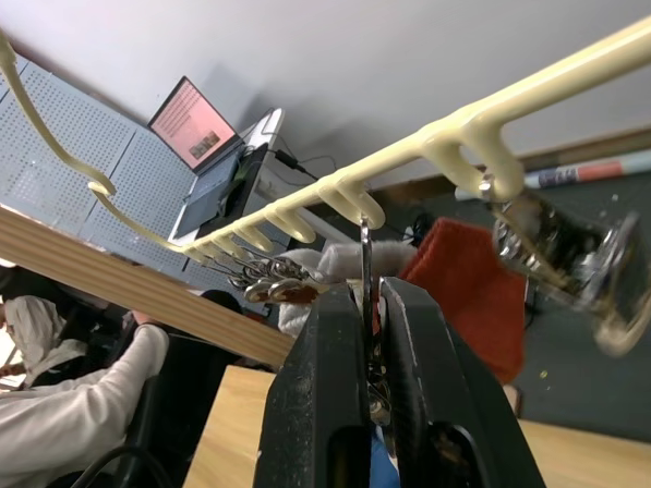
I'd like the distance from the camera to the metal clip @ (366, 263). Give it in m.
Roughly 0.102 m.
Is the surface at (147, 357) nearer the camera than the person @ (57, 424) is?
no
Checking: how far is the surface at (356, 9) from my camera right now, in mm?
Approximately 896 mm.
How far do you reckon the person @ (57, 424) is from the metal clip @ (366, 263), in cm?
The distance is about 105.1 cm.
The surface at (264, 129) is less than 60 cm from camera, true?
no
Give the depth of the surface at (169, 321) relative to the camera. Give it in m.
The camera is 0.519 m from the surface at (169, 321).
